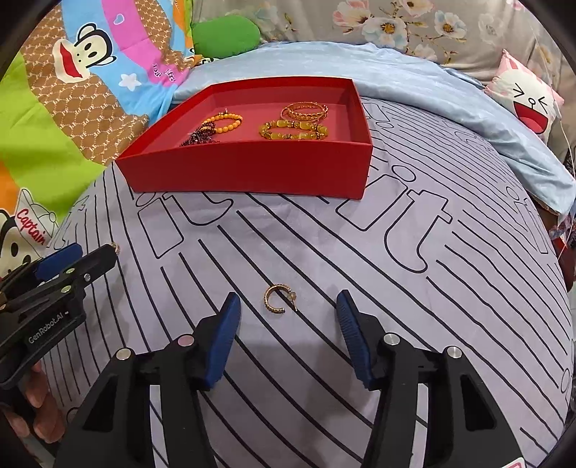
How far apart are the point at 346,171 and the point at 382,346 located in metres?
0.117

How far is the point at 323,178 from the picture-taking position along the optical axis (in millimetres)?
157

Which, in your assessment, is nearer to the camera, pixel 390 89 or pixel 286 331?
pixel 286 331

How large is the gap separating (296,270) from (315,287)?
1.7 centimetres

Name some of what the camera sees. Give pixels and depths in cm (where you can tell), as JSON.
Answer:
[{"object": "red tray", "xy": [252, 173], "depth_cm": 16.3}, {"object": "dark strand", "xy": [202, 135]}]

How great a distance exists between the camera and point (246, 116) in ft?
0.958

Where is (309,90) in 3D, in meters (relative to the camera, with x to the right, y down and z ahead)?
(0.032, -0.240, 0.293)

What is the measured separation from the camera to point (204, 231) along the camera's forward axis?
16.4 centimetres

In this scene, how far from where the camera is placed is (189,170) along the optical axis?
16.8 centimetres

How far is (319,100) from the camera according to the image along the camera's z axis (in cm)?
30.4

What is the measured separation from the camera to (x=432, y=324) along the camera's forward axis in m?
0.109

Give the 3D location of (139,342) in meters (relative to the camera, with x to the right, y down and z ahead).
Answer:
(-0.100, 0.067, 0.113)

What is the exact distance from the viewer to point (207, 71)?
0.462 m

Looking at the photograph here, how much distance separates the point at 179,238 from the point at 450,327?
20.4 cm

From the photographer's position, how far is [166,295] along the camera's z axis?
0.439 feet

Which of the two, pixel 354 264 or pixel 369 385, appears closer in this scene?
pixel 369 385

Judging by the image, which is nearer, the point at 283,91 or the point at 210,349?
the point at 210,349

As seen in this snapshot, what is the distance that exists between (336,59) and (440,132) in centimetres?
44.3
